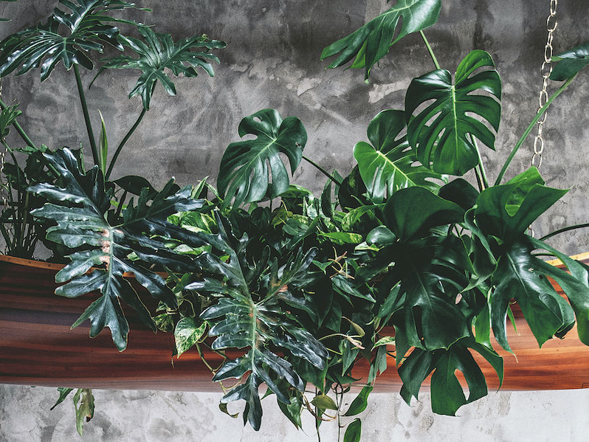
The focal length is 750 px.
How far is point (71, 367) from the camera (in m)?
2.054
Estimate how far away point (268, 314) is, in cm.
192.3
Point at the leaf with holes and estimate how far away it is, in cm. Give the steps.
Pixel: (111, 244)
Edge pixels: (57, 152), (154, 325)
Size in the image = √((154 - 57)² + (325 - 152)²) = 198 px
Real size ≈ 48.1 cm
Distance = focal length × real size / size in the image = 750 × 48.1 / 198 = 182.2 cm
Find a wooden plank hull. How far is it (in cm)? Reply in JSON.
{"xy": [55, 354], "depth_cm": 203.1}
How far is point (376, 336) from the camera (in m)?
1.999
